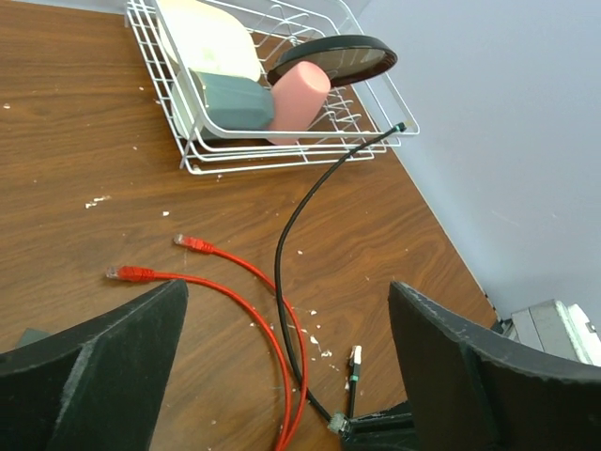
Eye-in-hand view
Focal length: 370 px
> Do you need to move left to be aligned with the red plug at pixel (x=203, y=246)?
yes
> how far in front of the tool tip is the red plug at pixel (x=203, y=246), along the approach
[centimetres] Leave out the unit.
18.1
